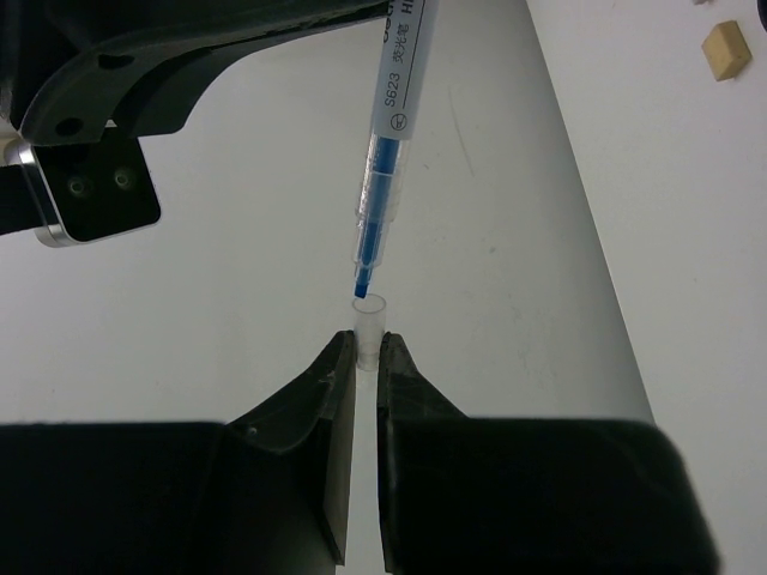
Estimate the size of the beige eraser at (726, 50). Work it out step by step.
Physical size ≈ 3.7 cm
Edges: (715, 25), (736, 74)
Apparent size = √((736 - 715)² + (74 - 25)²) = 53 px
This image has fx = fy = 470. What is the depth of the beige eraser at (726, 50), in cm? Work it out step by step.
Distance from the camera = focal length · physical size / apparent size = 470 · 3.7 / 53 = 32.8 cm
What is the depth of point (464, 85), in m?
0.808
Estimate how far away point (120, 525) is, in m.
0.030
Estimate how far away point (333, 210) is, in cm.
79.0
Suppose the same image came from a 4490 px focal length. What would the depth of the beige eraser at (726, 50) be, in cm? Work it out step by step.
Distance from the camera = focal length · physical size / apparent size = 4490 · 3.7 / 53 = 313.5 cm
